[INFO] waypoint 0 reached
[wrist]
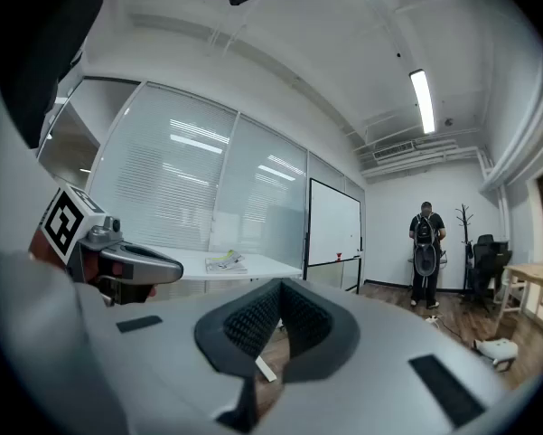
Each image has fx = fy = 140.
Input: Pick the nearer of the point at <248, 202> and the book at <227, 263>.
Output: book at <227, 263>
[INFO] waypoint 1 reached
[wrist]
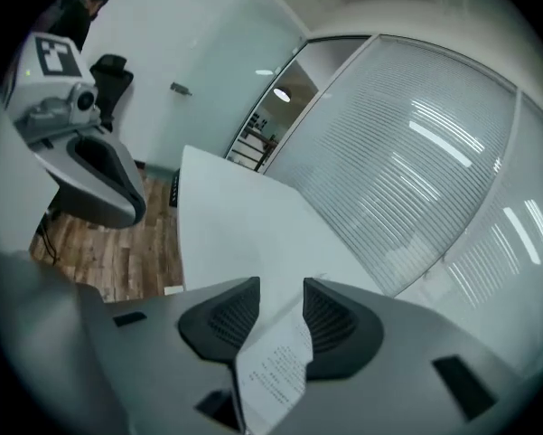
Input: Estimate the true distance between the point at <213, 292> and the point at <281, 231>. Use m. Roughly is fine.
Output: 0.3
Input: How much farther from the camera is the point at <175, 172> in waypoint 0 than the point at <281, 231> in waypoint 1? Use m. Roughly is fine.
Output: 0.6
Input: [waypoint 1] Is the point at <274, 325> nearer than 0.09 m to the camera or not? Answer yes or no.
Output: No.
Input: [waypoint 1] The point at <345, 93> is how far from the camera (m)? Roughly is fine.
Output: 0.6
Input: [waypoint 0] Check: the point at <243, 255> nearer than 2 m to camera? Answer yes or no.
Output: Yes.
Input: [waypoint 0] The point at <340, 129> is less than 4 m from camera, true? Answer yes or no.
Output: Yes.
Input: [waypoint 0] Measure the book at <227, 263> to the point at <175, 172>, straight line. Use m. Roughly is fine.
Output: 0.9
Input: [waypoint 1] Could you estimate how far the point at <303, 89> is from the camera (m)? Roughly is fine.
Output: 2.5
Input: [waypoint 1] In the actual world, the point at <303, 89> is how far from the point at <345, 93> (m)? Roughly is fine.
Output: 3.0
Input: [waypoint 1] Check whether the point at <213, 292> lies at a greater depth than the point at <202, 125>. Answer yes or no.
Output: No.
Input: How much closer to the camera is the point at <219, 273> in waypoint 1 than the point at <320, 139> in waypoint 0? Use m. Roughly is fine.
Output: 1.9
